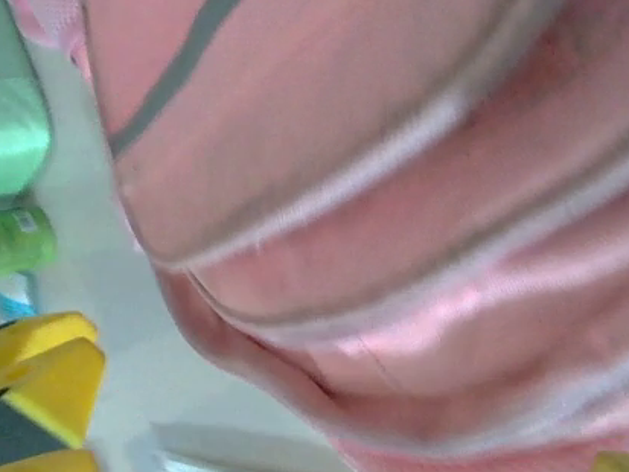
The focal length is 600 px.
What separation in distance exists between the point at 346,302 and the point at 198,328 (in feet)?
0.380

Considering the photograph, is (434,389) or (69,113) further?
(69,113)

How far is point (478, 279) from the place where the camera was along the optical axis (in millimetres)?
134

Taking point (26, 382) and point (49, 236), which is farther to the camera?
point (49, 236)

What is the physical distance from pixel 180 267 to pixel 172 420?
0.905 feet

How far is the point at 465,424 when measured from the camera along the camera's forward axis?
0.147m

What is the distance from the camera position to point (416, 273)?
13.6 cm

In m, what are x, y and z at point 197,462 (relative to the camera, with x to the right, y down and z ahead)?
(-0.084, 0.162, 0.422)

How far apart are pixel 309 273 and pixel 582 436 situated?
80mm

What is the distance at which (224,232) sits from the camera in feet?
0.567

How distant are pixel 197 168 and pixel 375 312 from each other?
73 millimetres

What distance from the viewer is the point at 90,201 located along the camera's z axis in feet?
1.450

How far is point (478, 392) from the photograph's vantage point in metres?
0.147

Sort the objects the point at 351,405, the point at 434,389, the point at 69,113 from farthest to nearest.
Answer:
the point at 69,113
the point at 351,405
the point at 434,389

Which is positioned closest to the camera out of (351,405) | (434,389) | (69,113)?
(434,389)

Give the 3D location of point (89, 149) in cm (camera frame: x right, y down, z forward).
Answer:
(-15.6, -5.9, 42.4)

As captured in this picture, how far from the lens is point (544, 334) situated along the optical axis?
13.1cm

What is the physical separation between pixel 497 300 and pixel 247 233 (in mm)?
69

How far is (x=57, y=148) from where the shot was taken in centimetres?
46.0

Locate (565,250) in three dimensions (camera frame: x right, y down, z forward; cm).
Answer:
(5.2, 0.3, 12.1)

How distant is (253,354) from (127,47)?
0.394 ft

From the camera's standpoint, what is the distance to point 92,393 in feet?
0.753

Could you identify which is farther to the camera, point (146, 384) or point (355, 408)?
point (146, 384)
